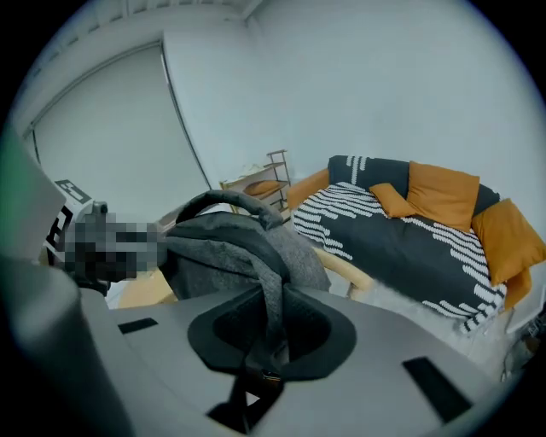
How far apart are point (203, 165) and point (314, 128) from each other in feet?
4.785

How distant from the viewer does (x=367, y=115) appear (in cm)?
87.4

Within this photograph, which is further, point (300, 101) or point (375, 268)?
point (300, 101)

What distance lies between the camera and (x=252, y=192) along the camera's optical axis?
1.584 metres

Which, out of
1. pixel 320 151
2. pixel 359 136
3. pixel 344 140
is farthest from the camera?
pixel 320 151

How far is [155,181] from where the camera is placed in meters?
1.275

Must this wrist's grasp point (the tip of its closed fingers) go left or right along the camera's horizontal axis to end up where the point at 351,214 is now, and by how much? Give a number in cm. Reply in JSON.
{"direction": "right", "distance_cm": 62.5}

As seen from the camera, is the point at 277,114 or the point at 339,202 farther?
the point at 277,114

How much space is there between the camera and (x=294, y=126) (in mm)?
1568

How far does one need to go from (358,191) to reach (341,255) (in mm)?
716

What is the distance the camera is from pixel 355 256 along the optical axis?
2.761 ft

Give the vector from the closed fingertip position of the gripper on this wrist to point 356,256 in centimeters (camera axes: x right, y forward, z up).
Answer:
(61.4, 72.7, -21.2)

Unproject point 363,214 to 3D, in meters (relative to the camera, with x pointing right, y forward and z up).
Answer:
(0.711, 0.893, 0.043)

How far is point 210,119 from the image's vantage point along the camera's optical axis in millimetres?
1211

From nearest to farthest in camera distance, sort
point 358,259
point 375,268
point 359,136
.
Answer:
point 375,268, point 358,259, point 359,136

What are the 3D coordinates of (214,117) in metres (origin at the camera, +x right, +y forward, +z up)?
(-0.692, 1.225, 1.220)

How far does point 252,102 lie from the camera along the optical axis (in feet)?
4.539

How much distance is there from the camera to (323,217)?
1.025 meters

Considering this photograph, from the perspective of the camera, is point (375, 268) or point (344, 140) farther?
point (344, 140)

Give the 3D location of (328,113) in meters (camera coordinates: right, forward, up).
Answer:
(0.619, 1.153, 1.194)

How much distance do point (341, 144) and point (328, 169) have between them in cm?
33.2

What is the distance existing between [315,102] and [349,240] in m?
1.550

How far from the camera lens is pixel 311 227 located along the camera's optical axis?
3.697 ft

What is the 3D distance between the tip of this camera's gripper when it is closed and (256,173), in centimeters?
141.7

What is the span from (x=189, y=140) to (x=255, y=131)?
0.884 m

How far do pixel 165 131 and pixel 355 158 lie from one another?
2243 mm

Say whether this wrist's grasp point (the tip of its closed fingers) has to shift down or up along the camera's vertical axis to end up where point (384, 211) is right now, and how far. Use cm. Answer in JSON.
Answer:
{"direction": "up", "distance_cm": 12.2}
